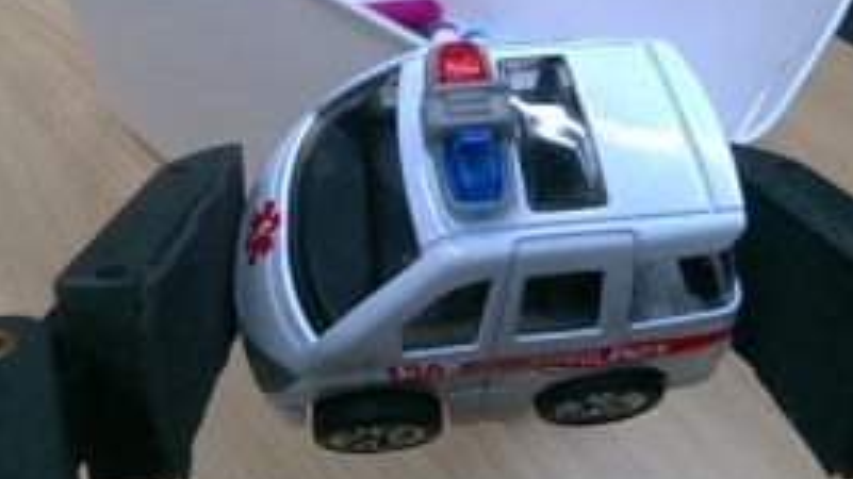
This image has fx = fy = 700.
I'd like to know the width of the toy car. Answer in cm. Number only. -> 6.0
